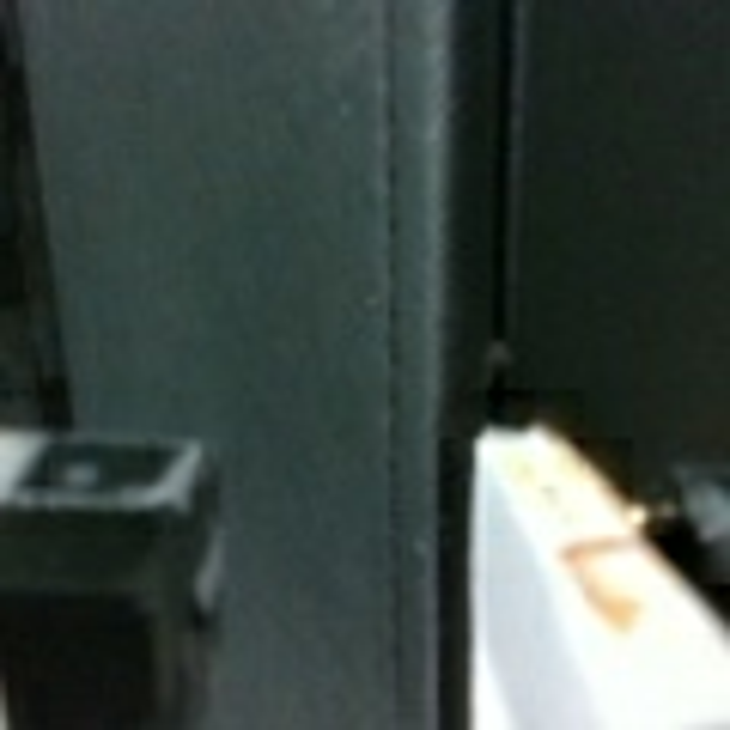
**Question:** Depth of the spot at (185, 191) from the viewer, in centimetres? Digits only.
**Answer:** 10.5

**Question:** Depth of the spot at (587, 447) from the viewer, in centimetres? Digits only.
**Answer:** 7.3

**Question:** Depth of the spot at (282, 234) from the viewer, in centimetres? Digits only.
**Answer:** 8.2

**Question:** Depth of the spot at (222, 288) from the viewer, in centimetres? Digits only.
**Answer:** 9.9

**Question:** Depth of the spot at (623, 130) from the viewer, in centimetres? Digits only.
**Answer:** 6.7

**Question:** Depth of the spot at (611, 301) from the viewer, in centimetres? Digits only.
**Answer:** 7.1

